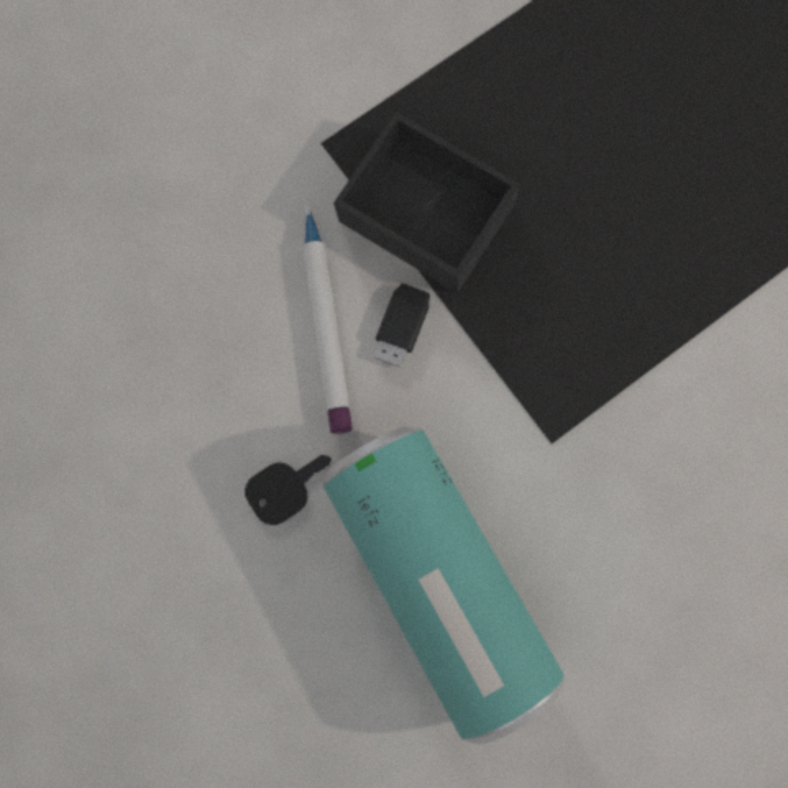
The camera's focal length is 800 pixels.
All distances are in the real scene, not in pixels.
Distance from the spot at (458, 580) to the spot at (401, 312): 139 mm
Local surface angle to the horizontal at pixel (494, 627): 22°
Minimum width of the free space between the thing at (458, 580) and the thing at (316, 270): 15 mm
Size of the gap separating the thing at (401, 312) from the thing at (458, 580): 36 mm
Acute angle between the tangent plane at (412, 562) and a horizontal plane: 15°
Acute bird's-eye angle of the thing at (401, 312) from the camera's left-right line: 69°
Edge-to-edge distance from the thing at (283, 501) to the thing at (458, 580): 11 mm
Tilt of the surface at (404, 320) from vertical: 90°
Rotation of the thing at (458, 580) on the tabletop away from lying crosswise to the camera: 61°
